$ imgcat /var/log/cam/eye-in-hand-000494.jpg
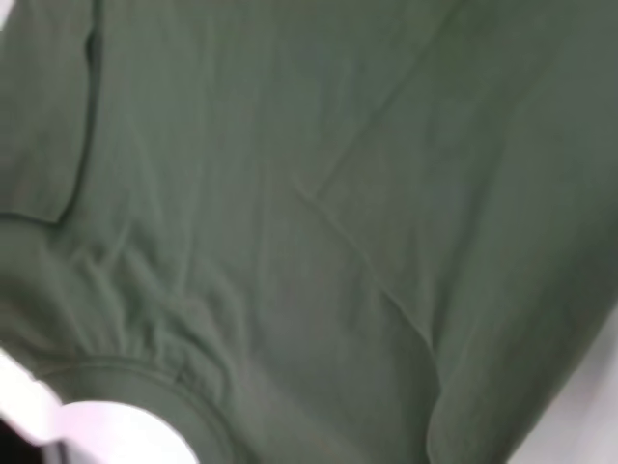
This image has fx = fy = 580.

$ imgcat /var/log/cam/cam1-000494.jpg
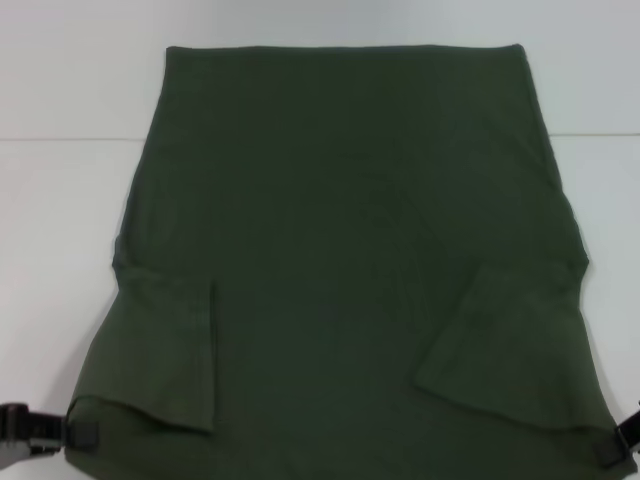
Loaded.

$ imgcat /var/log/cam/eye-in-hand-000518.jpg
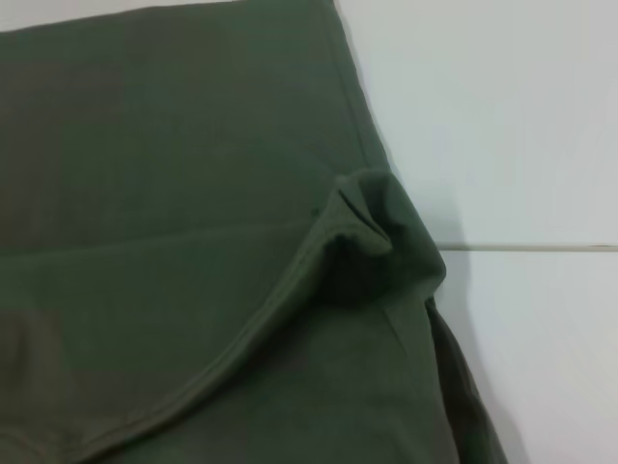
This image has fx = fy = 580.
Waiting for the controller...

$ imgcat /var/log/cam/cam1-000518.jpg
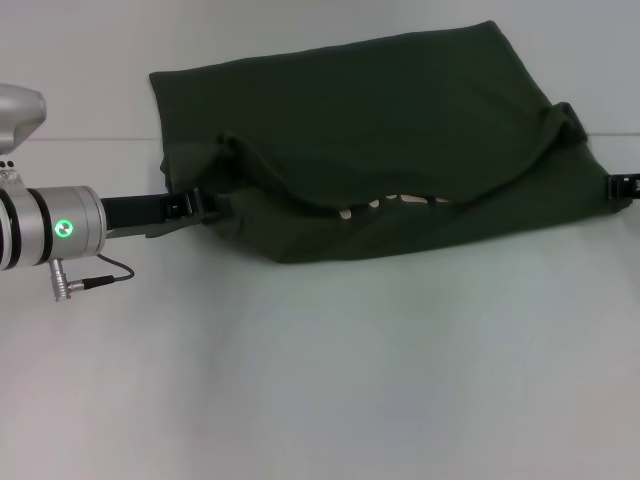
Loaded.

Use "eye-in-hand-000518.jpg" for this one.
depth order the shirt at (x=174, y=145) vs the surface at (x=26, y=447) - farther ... The shirt at (x=174, y=145)
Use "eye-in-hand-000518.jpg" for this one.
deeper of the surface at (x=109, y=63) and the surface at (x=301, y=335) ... The surface at (x=109, y=63)
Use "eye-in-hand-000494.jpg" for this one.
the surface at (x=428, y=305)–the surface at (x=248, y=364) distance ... 126mm
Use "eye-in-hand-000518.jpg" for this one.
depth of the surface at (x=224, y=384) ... 241mm
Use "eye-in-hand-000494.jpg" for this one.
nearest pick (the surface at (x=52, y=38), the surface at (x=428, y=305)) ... The surface at (x=428, y=305)
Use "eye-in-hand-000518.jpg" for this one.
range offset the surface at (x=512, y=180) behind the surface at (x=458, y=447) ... 93mm
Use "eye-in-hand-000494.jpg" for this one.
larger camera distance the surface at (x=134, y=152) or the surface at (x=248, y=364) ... The surface at (x=134, y=152)
